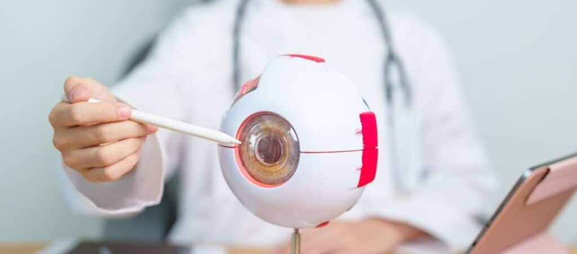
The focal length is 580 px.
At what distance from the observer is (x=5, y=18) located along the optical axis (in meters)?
0.66

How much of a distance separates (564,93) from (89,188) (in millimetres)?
1026

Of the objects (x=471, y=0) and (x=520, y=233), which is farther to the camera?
(x=471, y=0)

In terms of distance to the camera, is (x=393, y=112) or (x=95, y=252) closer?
(x=95, y=252)

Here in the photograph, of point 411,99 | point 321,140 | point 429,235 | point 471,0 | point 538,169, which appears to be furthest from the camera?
point 471,0

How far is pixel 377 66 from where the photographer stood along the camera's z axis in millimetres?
950

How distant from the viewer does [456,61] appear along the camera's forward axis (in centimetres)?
123

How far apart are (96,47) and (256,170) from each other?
0.61 metres

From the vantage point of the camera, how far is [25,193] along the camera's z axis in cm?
75

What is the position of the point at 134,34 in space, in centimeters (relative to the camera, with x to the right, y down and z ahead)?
(-28, -17, 105)

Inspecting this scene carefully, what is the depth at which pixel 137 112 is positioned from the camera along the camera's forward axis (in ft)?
1.26

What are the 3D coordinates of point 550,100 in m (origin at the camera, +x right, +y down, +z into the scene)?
(0.55, -0.06, 1.20)

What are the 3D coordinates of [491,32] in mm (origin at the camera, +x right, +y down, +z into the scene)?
(426, -198, 1211)

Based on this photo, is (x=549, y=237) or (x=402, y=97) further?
(x=402, y=97)

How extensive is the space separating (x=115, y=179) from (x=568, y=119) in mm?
1055

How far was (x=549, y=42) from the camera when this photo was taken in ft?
3.93

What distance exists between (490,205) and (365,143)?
28.0 inches

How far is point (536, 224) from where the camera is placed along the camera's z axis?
519 mm

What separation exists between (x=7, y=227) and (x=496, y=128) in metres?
0.95

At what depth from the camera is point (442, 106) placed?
979mm

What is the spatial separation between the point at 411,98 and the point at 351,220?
0.90ft

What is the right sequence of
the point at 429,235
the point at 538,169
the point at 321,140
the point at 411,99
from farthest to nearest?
the point at 411,99, the point at 429,235, the point at 538,169, the point at 321,140

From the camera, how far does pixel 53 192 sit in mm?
816
